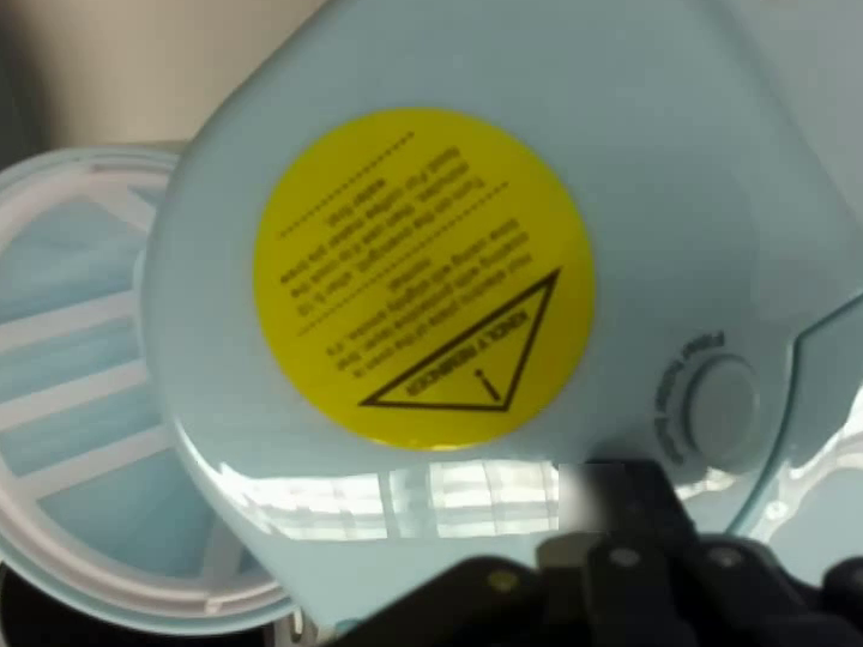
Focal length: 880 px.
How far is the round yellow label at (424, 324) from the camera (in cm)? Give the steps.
Actual size ≈ 6.3 cm
Edge pixels: (424, 109), (424, 448)
Size in the image = 448 - 109 = 339 px
Distance from the camera = focal length × actual size / size in the image = 880 × 6.3 / 339 = 16.4 cm
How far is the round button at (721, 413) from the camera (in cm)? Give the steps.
Actual size ≈ 2.2 cm
Edge pixels: (721, 357), (721, 469)
Size in the image = 469 - 357 = 112 px
Distance from the camera = focal length × actual size / size in the image = 880 × 2.2 / 112 = 17.3 cm
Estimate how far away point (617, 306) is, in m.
0.16
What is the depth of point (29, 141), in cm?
35.4
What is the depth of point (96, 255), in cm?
20.7
